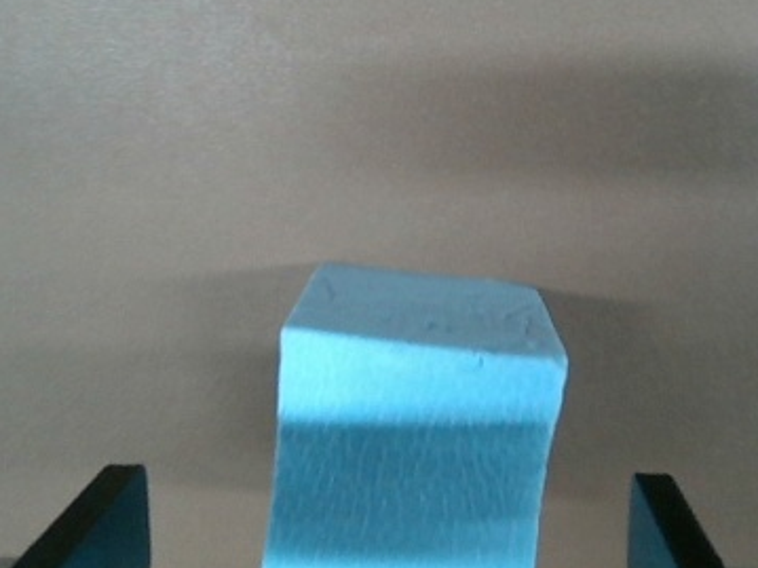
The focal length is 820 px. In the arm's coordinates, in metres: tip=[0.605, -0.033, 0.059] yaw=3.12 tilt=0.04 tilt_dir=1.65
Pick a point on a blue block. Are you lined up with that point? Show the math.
Blue block: at (417, 465)
Where the gripper would land: (390, 517)
Error right in the picture ≈ 0.005 m
Error up in the picture ≈ 0.011 m
Picture right, in the arm's axes = (cos(yaw), sin(yaw)) = (cos(3.12), sin(3.12)) = (-1.000, 0.022)
Picture up, in the arm's axes = (-sin(yaw), cos(yaw)) = (-0.022, -1.000)
Move = error right × picture right + error up × picture up = 0.005 × (-1.000, 0.022) + 0.011 × (-0.022, -1.000) = (-0.005, -0.011) m
New position = tip + move = (0.605, -0.033) + (-0.005, -0.011) = (0.600, -0.044) m
Distance to move = √((-0.005)² + (-0.011)²) = 0.012 m
Lined up (within 0.02 m)? 0.012 < 0.02, so yes
